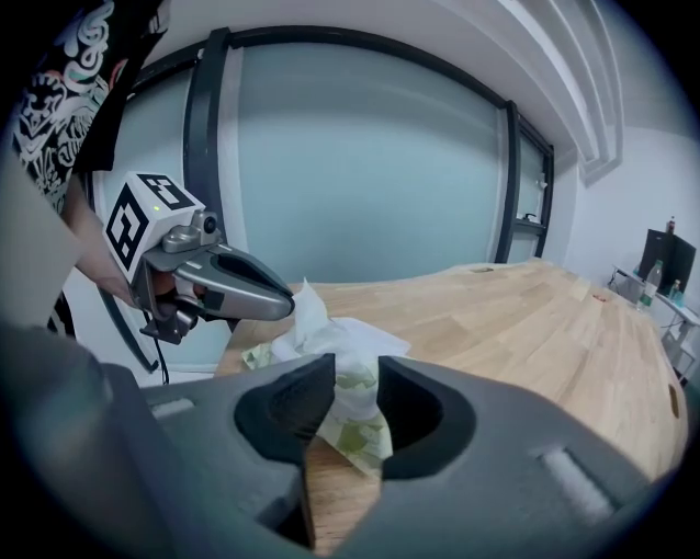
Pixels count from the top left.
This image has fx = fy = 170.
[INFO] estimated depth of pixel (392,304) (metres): 0.33
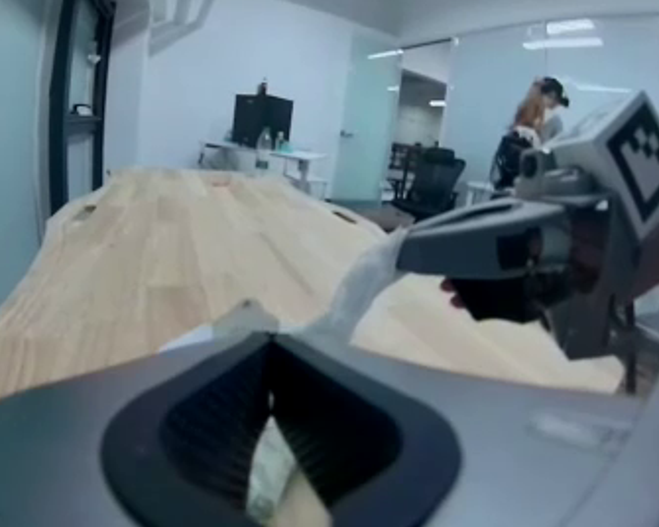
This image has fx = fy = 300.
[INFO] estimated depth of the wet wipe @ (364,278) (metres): 0.19
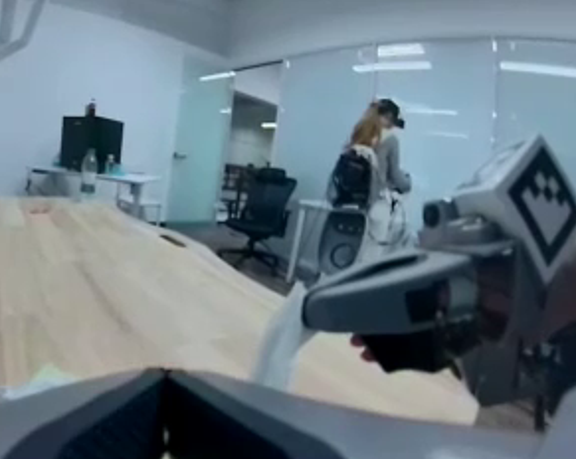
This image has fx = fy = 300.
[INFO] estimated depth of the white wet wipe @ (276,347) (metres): 0.18
